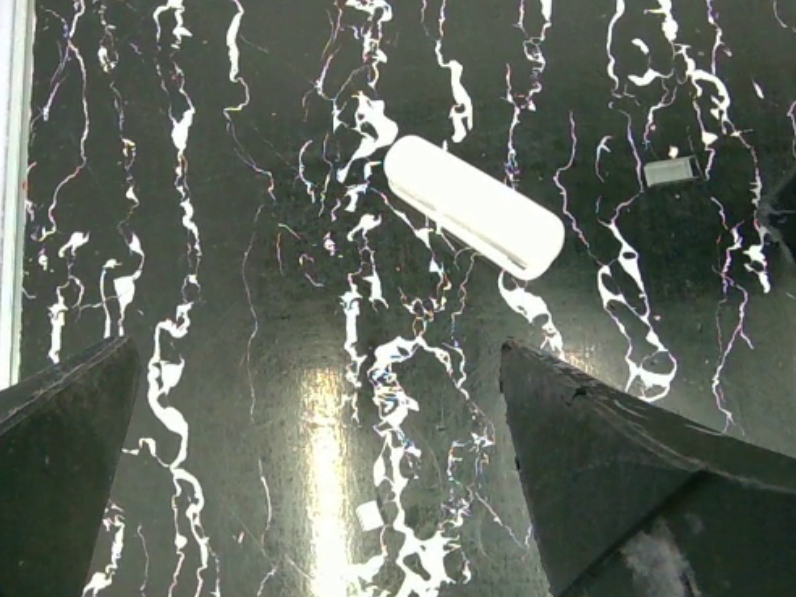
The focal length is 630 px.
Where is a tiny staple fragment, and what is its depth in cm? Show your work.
Position in the image: (667, 170)
Edges: (646, 175), (694, 167)
Span in pixels = sqrt((694 - 646)^2 + (175 - 167)^2) = 49 px
Physical span ≈ 2.7 cm
Depth = focal length * physical span / span in pixels = 630 * 2.7 / 49 = 34.7 cm
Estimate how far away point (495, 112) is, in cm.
38.1
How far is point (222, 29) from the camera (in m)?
0.42
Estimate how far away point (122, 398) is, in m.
0.14
